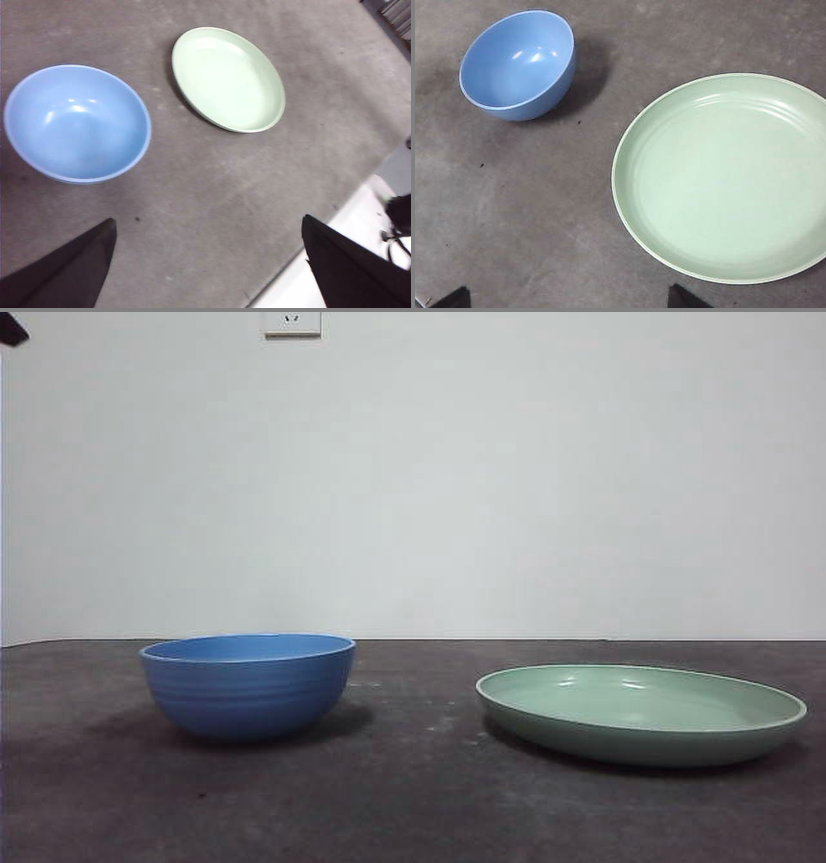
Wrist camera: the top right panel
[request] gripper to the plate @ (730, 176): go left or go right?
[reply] Right.
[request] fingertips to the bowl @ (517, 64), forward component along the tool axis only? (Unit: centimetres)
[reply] Approx. 40.5 centimetres.
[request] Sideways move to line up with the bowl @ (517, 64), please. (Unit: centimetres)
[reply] 6.3 centimetres left.
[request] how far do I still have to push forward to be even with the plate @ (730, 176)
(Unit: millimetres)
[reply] Approx. 231 millimetres.
